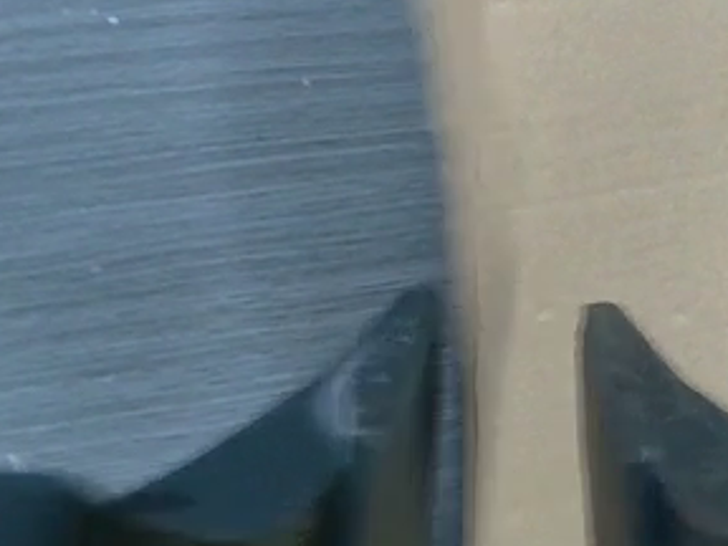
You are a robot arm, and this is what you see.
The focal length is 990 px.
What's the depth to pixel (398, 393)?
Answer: Its depth is about 106 millimeters.
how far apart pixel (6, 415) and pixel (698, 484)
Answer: Approximately 275 millimeters.
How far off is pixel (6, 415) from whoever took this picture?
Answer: Its depth is about 317 millimeters.
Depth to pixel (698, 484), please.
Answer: Close to 77 millimeters.
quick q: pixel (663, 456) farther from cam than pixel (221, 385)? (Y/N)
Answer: N
